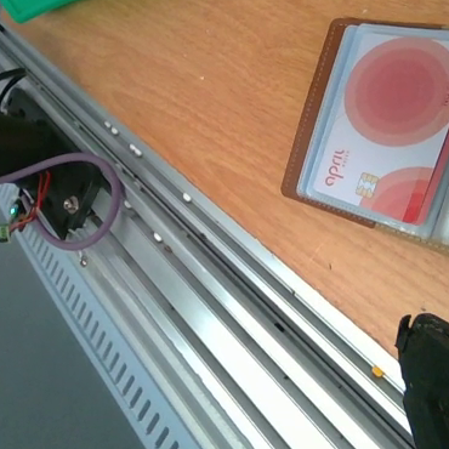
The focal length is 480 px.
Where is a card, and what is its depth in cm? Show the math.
Pixel: (405, 83)
Opposite edges: (361, 207), (423, 31)
Span in the image = √((423 − 361)² + (207 − 31)²) = 187 px
Real span ≈ 8.9 cm
Distance from the camera = focal length × real span ÷ span in the image = 480 × 8.9 ÷ 187 = 22.8 cm
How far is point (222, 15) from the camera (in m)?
0.332
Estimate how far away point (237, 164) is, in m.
0.305
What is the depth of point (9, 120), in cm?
42.0
